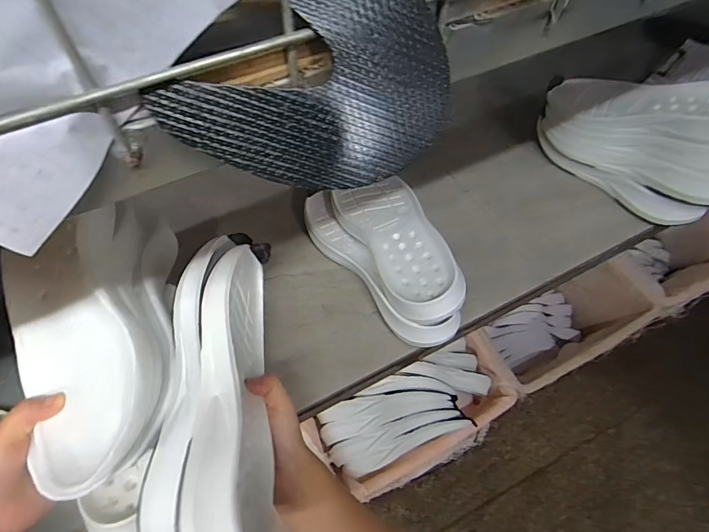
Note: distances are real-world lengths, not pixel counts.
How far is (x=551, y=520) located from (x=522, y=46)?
1.41 m

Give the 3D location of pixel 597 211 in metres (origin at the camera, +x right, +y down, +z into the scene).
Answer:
(0.366, -0.082, 0.636)

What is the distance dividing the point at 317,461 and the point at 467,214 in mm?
431

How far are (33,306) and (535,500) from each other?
140.2cm

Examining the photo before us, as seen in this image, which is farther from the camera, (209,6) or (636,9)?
(636,9)

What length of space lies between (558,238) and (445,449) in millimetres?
504

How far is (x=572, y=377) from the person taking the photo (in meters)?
1.43

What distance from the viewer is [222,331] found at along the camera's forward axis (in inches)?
12.82

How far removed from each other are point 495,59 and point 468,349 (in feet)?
2.80

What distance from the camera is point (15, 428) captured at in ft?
0.96

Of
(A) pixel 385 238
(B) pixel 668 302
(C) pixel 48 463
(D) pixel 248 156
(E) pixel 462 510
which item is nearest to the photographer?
(D) pixel 248 156

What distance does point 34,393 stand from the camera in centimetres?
31.1

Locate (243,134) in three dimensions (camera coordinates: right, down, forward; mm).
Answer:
(-40, -47, 139)

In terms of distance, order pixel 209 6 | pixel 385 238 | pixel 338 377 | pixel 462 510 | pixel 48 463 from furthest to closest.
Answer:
pixel 462 510
pixel 385 238
pixel 338 377
pixel 48 463
pixel 209 6

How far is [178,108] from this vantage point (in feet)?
0.43

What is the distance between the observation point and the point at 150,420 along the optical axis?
12.71 inches

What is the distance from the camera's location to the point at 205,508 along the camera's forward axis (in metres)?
0.25

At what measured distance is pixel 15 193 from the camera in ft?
0.39

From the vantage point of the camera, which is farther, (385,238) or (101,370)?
(385,238)

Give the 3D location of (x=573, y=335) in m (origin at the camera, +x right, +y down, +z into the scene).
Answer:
(0.621, 0.198, 1.187)

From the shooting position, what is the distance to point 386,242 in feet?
1.75

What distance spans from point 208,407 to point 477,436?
0.76 m

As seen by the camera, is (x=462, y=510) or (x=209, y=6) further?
(x=462, y=510)
